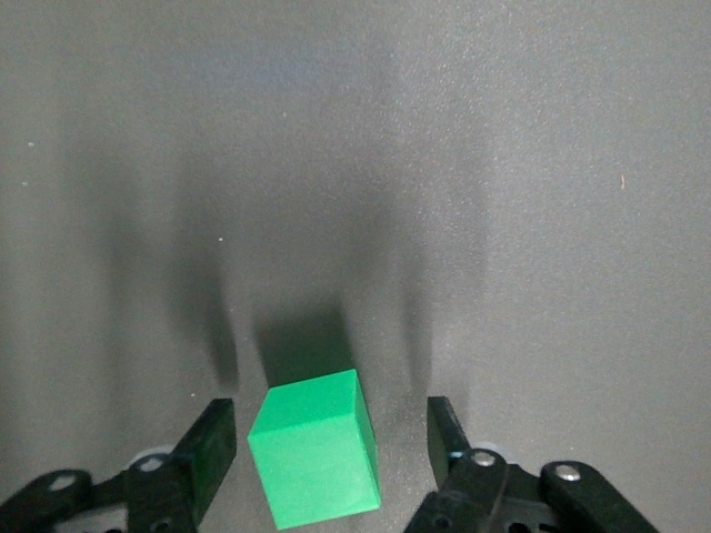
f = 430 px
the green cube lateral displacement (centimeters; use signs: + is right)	-0.4
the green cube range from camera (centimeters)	13.1
